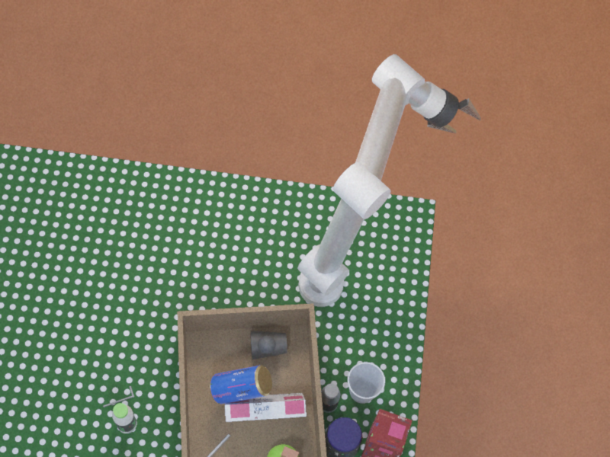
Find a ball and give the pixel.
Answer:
(266, 344)

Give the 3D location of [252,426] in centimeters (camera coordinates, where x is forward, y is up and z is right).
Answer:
(235.1, -44.0, -11.7)

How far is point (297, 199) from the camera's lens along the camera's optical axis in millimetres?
2576

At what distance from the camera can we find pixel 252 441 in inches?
92.08

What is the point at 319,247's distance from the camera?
91.85 inches

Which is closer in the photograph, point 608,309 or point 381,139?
point 381,139

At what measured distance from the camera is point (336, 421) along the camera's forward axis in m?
2.24

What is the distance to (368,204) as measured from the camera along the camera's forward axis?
2096mm

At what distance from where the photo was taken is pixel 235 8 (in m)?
3.60

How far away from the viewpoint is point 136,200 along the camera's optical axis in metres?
2.56

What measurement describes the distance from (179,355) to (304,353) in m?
0.30

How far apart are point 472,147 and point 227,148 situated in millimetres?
790

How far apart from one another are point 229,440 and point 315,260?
44.0 cm

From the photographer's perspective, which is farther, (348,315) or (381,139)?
(348,315)

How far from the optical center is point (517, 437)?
10.073 ft

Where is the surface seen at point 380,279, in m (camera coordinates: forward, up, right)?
(2.505, -0.120, 0.177)

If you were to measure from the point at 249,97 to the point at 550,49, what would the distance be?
1036mm

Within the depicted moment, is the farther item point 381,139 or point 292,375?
point 292,375
